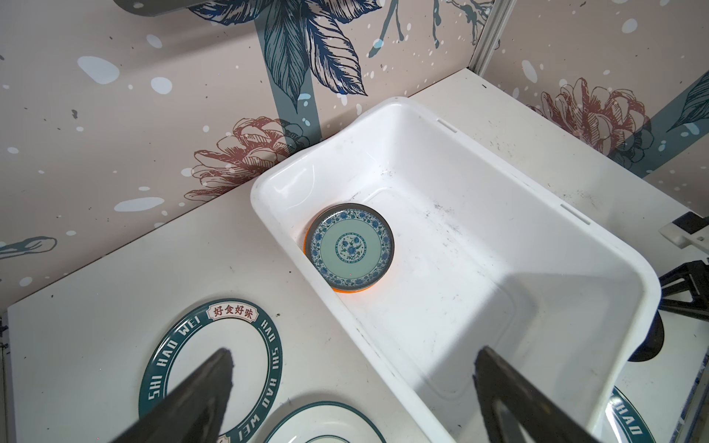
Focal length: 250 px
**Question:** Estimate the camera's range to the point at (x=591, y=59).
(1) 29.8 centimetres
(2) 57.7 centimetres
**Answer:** (2)

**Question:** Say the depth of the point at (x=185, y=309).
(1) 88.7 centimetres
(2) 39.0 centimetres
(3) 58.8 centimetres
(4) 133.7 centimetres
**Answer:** (2)

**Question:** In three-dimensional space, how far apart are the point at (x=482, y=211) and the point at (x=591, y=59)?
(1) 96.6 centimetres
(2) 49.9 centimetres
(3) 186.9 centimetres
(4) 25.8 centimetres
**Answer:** (2)

